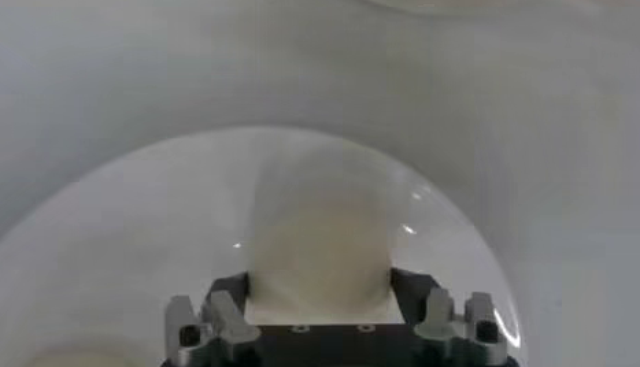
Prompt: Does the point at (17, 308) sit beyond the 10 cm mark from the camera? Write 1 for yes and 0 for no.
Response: 1

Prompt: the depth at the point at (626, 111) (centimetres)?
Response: 31.9

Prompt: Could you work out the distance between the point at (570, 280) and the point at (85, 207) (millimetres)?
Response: 300

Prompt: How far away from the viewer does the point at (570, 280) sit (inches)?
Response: 12.2

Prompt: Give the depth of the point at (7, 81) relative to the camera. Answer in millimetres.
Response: 202

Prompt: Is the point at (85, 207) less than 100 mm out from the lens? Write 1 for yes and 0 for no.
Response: 0

